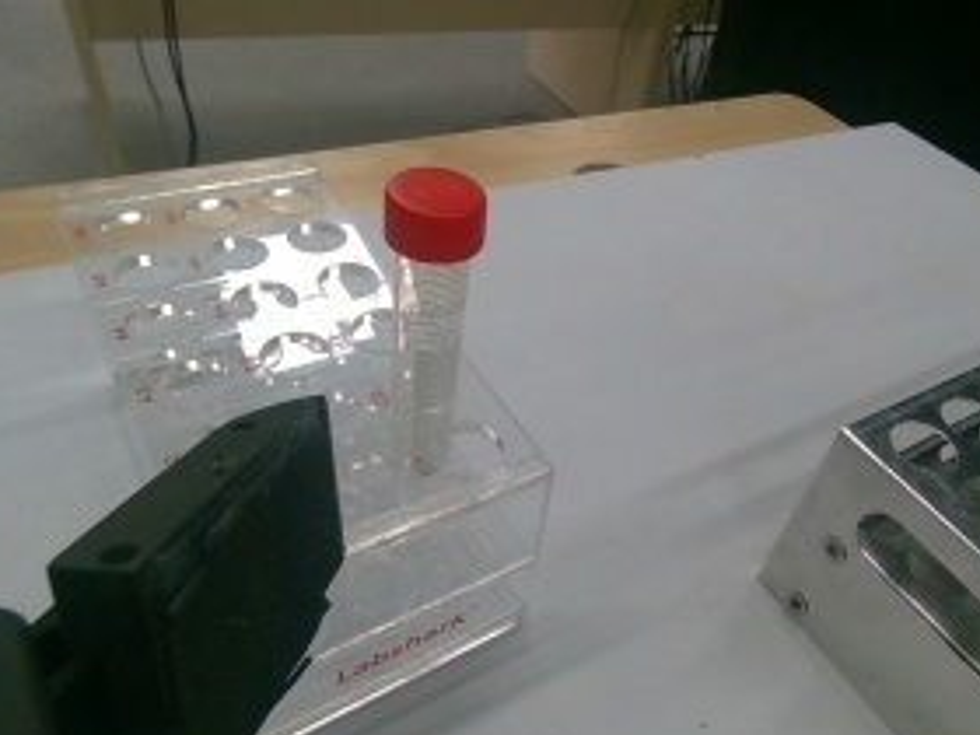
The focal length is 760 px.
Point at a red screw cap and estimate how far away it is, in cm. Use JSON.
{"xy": [435, 197], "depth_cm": 15.3}
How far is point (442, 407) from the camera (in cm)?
18.9
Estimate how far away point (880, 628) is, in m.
0.217
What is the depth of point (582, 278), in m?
0.363
